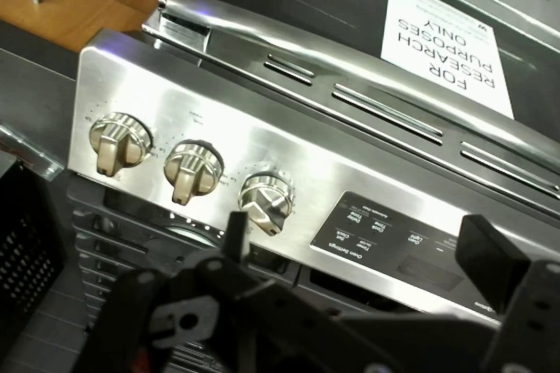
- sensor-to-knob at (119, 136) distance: 0.321 meters
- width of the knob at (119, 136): 0.045 meters
